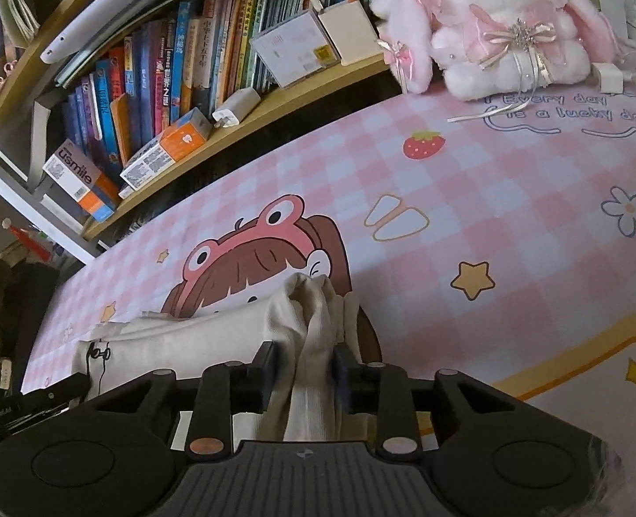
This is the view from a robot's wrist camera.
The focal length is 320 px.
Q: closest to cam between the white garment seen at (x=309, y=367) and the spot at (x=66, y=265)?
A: white garment seen at (x=309, y=367)
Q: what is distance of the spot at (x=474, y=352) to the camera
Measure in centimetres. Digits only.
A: 15.1
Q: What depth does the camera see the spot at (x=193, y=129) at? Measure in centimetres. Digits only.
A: 39.0
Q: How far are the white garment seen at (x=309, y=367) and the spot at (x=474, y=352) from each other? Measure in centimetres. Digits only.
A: 9.0
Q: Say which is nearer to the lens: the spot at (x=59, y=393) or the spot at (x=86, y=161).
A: spot at (x=59, y=393)
